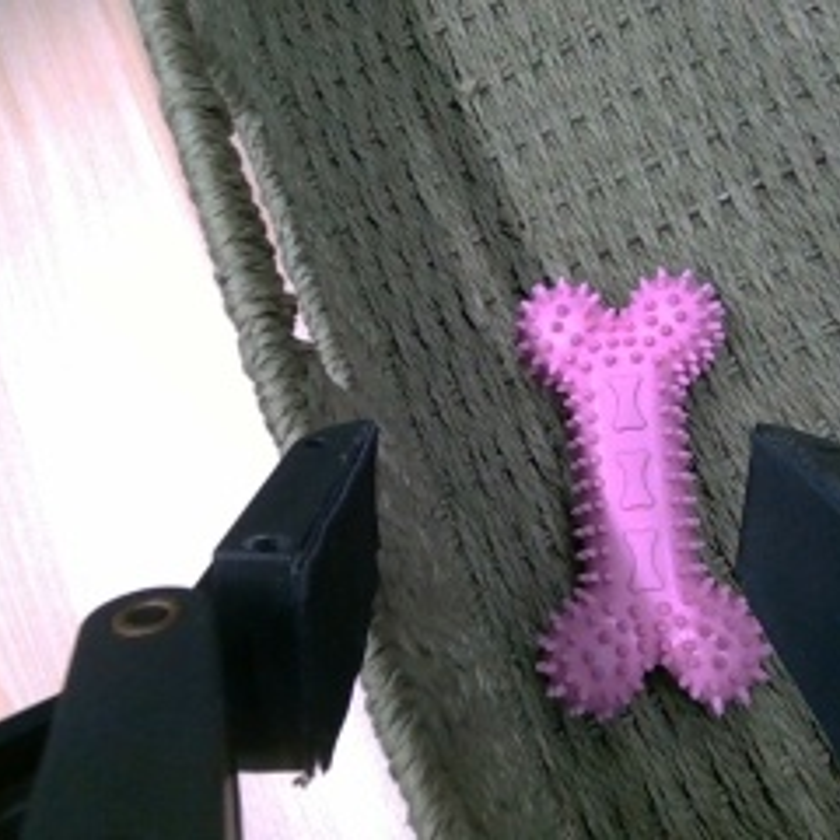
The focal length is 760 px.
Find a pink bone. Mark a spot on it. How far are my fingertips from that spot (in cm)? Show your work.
Where the fingertips would meet: at (545, 464), depth ≈ 11.2 cm
Pink bone: at (631, 495), depth ≈ 19.3 cm
Ahead = object depth − fingertip depth = 19.3 − 11.2 = 8.1 cm
Right of the fingertips ≈ 2.8 cm
Down from the fingertips ≈ 1.3 cm
Distance = √(ahead² + right² + down²) = √(8.1² + 2.8² + 1.3²) = 8.7 cm
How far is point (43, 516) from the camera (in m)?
0.26
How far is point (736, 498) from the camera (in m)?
0.22
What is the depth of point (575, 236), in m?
0.24
